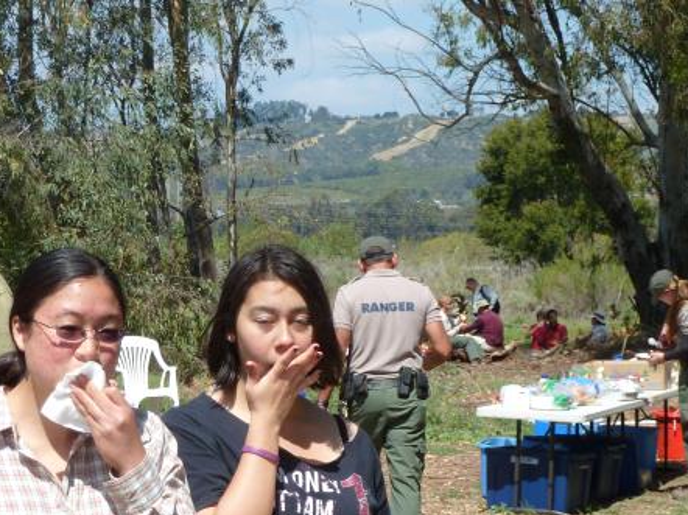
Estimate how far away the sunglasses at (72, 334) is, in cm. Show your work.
Endpoints: (31, 322), (124, 332)
Physical size ≈ 13.9 cm
Size in pixels = √((124 - 31)² + (332 - 322)²) = 94 px
Focal length ≈ 2260 px
Depth = focal length · physical size / size in pixels = 2260 · 13.9 / 94 = 334.2 cm
